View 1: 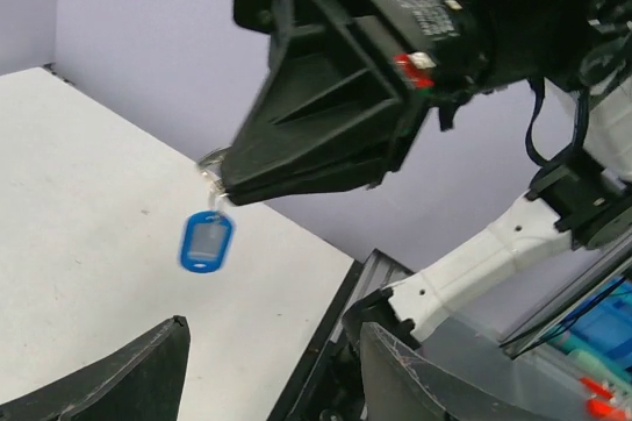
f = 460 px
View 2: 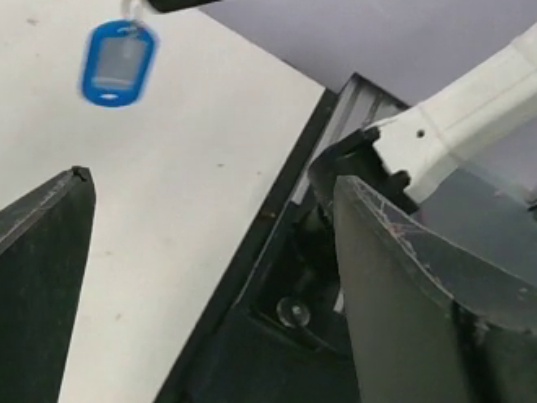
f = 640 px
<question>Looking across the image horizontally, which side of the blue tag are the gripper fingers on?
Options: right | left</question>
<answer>right</answer>
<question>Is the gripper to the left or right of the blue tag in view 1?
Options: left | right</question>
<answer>right</answer>
